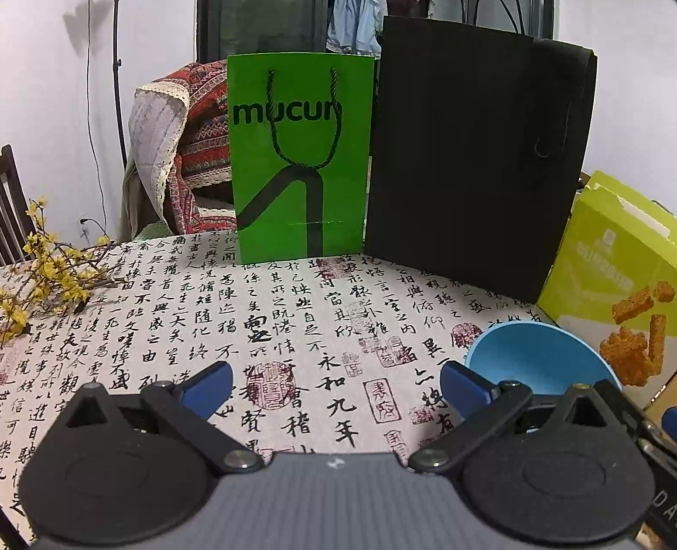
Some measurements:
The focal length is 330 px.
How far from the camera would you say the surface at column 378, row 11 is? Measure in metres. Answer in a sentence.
The surface at column 378, row 11 sits 1.825 m from the camera.

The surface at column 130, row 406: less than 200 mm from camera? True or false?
true

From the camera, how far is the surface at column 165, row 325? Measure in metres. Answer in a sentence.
From the lens, the surface at column 165, row 325 is about 0.337 m away.

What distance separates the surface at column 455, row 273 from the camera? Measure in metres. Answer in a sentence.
The surface at column 455, row 273 sits 0.432 m from the camera.

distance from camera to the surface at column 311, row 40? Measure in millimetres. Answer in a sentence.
The surface at column 311, row 40 appears at a camera distance of 1518 mm.

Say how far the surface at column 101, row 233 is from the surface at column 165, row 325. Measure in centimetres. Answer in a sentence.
The vector from the surface at column 101, row 233 to the surface at column 165, row 325 has a length of 153.6 cm.

